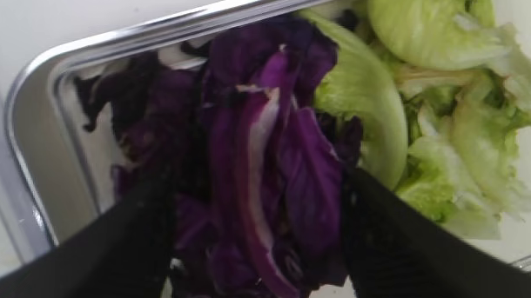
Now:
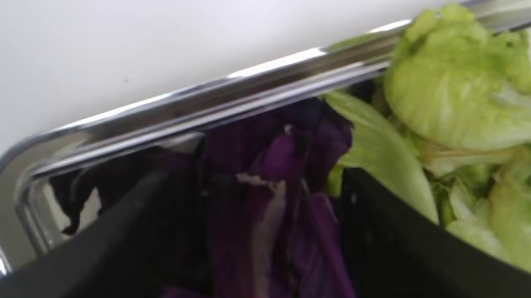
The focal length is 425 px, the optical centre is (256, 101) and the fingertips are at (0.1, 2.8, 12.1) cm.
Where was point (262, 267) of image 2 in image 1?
[255, 163]
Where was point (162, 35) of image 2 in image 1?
out of view
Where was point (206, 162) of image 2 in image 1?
[209, 78]
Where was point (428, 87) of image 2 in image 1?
[404, 3]
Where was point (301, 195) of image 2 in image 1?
[291, 107]
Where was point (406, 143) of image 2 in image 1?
[383, 65]
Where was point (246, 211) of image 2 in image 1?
[244, 115]
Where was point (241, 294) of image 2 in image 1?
[236, 191]
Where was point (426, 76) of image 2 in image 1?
out of view
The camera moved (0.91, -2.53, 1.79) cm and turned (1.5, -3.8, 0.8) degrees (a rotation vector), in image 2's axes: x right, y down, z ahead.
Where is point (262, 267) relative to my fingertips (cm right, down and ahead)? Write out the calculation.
Same point in image 1: (255, 163)
Lens distortion: small
Without the rotation = (255, 163) rotated by (-1.5, 3.8, -0.8) degrees = (284, 174)
Disparity in y = 174 - 267 = -93 px
Pixels from centre = 174 - 101 = 73 px
Depth = (focal length * move down - pixels from centre * move ahead) / disparity = (425 * (-2.53) - 73 * 1.79) / (-93) = (-1075.25 - 130.67) / (-93) = -1205.92 / (-93) = 13.0 cm
Right of the camera = (x - centre x) * depth / focal length = (262 - 256) * 13.0 / 425 = 0.2 cm
Down from the camera = (y - centre y) * depth / focal length = (267 - 101) * 13.0 / 425 = 5.1 cm
From the fingertips = (right, down, depth) - fingertips = (0.2, 5.1, 13.0) - (0.1, 2.8, 12.1) = (0.1, 2.3, 0.9) cm
Between the fingers? no
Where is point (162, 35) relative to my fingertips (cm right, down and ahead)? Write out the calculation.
Same point in image 1: out of view, so can't triangulate
Estimated depth ≈ 15.9 cm
Right of the camera = (x - centre x) * depth / focal length = (162 - 256) * 15.9 / 425 = -3.5 cm
Down from the camera = (y - centre y) * depth / focal length = (35 - 101) * 15.9 / 425 = -2.5 cm
From the fingertips = (right, down, depth) - fingertips = (-3.5, -2.5, 15.9) - (0.1, 2.8, 12.1) = (-3.6, -5.3, 3.8) cm
Between the fingers? no
